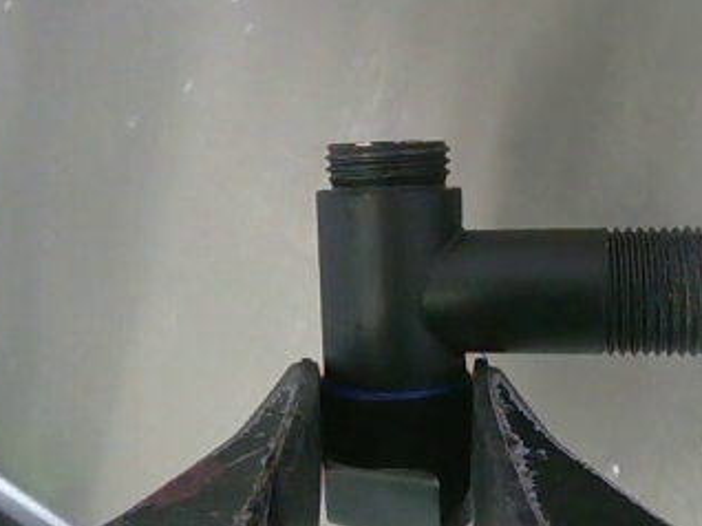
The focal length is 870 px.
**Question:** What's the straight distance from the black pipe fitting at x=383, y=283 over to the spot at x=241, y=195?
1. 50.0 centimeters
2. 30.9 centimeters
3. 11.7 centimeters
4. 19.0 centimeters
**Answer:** 3.

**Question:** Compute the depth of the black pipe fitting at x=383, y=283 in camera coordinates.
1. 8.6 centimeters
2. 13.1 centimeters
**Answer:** 2.

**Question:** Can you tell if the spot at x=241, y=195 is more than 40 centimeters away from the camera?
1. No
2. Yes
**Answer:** 1.

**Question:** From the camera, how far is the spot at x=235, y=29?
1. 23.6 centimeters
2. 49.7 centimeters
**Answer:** 1.

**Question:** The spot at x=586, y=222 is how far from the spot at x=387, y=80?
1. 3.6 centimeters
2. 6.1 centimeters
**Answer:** 2.

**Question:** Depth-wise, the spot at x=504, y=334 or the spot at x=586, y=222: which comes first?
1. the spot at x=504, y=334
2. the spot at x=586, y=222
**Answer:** 1.

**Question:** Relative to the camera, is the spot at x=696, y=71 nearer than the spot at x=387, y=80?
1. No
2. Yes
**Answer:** 2.

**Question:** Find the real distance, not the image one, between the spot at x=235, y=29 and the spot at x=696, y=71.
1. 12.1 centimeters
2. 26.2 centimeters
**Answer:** 1.

